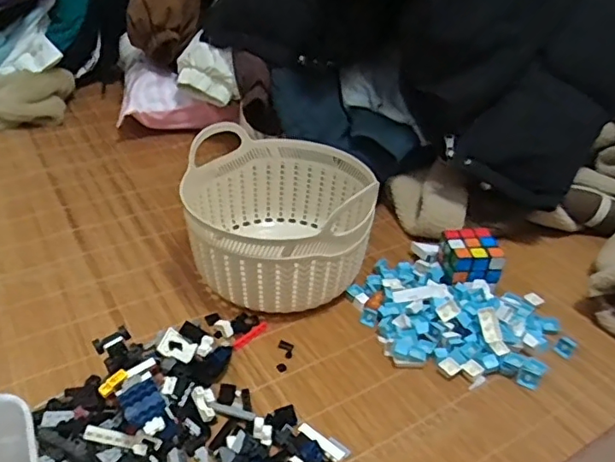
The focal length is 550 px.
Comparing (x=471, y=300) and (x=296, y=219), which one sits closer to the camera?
(x=471, y=300)

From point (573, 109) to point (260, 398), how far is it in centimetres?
58.5

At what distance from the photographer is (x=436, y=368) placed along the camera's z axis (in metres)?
0.579

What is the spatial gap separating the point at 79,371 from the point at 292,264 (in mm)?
240

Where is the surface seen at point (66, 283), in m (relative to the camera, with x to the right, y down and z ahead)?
(-0.290, 0.063, 0.665)

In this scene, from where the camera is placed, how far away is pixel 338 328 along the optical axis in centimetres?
63.1

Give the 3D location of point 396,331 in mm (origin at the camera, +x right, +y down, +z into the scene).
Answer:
(99, 111, 613)

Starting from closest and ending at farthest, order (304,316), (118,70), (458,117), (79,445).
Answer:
1. (79,445)
2. (304,316)
3. (458,117)
4. (118,70)

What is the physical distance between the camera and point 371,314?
0.631 metres

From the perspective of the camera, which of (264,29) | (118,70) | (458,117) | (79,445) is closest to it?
(79,445)

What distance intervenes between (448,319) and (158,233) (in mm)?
400

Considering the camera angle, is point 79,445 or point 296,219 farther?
point 296,219

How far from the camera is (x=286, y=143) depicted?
0.736m

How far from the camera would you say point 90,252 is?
28.18 inches

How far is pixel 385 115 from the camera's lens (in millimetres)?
781

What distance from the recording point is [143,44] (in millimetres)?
974

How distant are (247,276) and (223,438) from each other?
0.165 meters

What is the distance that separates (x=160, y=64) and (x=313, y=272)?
600 millimetres

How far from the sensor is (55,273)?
0.679 meters

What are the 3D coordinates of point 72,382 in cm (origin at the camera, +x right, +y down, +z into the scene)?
(-23.4, 15.0, 55.0)

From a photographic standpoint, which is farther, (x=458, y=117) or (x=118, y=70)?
(x=118, y=70)

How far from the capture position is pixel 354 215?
2.380ft

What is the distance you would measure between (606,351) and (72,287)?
0.618 m
